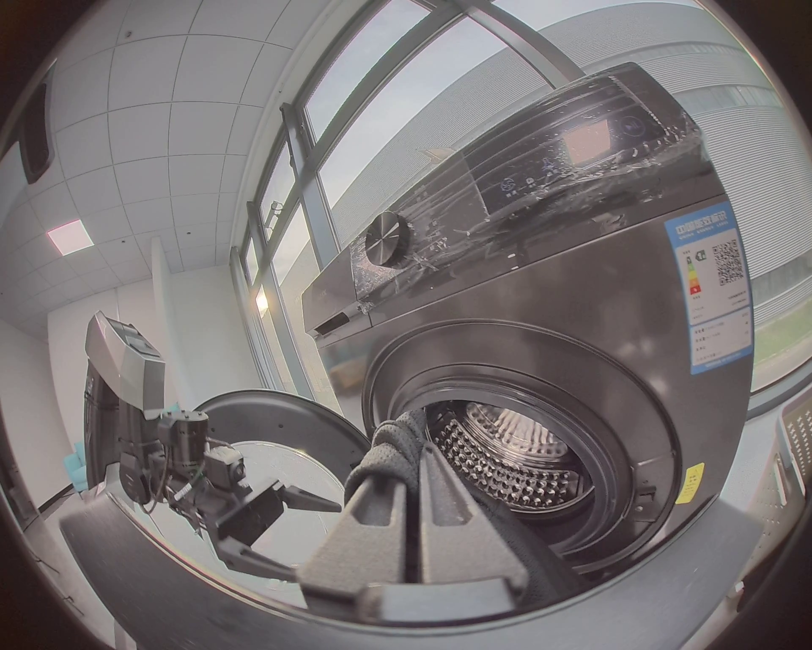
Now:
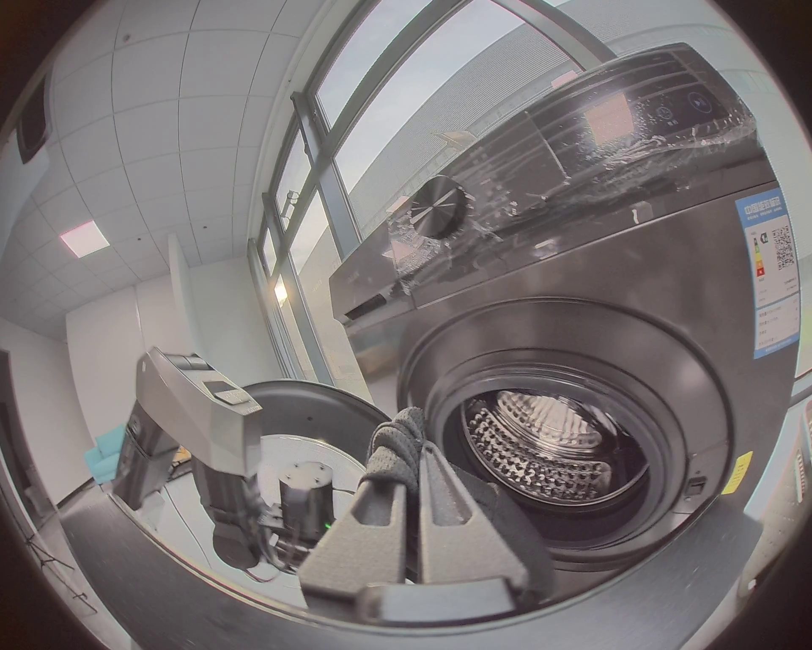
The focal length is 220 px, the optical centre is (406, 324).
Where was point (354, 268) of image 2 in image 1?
[322, 287]
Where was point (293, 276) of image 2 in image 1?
[275, 287]
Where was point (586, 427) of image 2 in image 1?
[553, 437]
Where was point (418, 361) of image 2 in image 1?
[377, 374]
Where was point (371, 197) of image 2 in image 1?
[353, 211]
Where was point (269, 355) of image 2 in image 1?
[249, 365]
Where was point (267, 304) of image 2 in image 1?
[248, 314]
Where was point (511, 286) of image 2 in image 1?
[448, 310]
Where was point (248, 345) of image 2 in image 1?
[228, 355]
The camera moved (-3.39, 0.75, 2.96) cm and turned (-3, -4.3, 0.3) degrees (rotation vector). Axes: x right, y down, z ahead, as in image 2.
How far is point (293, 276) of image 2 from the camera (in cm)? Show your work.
Same point in image 1: (275, 287)
Lens distortion: too large to triangulate
Depth ≈ 234.2 cm
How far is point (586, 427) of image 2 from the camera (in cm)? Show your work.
Same point in image 1: (553, 437)
Lens distortion: too large to triangulate
Depth ≈ 38.9 cm
